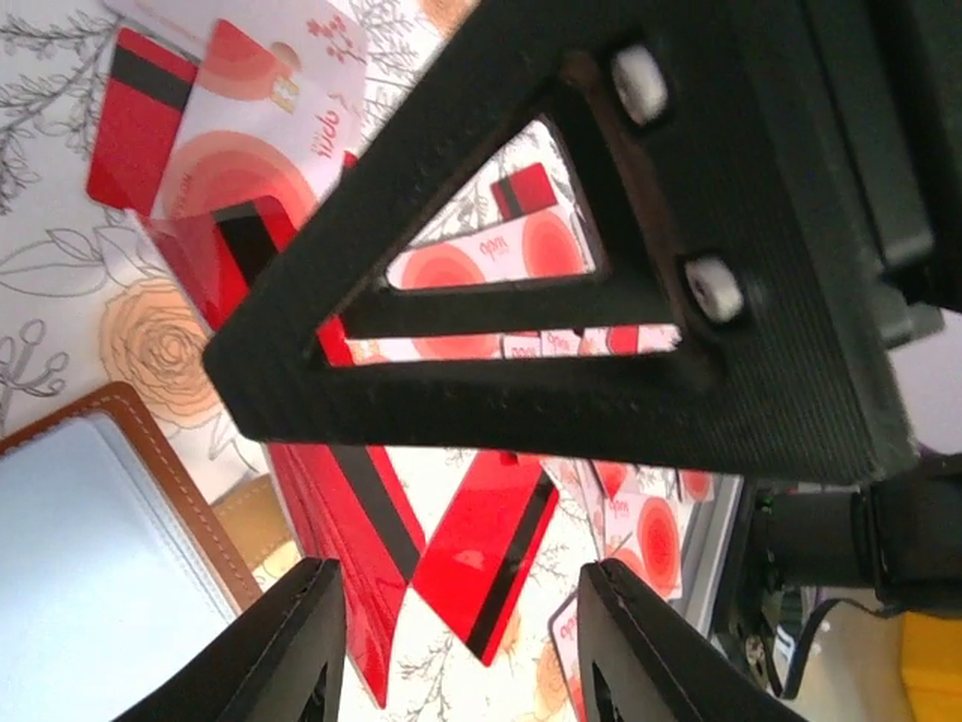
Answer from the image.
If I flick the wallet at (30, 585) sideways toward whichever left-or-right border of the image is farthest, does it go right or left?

Right

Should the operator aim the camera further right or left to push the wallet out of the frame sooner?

Right

